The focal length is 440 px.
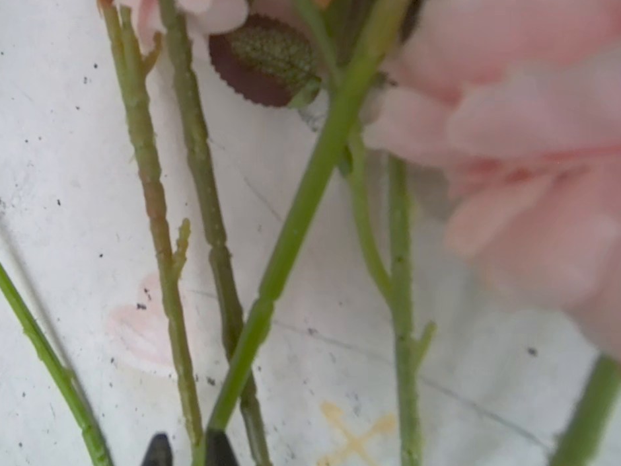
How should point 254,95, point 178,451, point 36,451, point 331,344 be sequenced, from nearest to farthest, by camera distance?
point 254,95, point 331,344, point 178,451, point 36,451

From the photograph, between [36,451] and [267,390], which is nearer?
[267,390]

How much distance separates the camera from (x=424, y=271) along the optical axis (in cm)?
11.5

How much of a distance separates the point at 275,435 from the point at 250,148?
7.7 centimetres

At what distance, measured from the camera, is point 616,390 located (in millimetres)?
111

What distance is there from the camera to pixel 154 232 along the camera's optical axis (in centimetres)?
13.1

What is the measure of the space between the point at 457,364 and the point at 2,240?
0.518ft

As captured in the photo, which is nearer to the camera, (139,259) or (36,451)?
(139,259)

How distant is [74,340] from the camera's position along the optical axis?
150 mm

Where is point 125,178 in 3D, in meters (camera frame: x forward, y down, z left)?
(0.132, -0.016, 0.059)

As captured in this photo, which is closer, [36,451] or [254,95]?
[254,95]

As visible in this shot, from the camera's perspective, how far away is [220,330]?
133 mm

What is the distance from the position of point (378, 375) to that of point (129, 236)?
3.19 inches

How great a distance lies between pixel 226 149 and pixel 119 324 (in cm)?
6.9

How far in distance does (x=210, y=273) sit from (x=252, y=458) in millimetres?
52

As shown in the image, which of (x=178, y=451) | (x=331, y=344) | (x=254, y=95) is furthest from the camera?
(x=178, y=451)

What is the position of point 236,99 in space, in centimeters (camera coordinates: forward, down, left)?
(11.8, -3.4, 2.0)

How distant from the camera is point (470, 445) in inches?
4.75

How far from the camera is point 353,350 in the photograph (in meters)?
0.123

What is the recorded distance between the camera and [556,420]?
0.378 feet

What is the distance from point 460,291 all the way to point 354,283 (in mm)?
23

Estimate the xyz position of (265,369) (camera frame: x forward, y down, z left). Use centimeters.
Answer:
(13.1, 3.6, 1.4)

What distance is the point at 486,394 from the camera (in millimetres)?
118
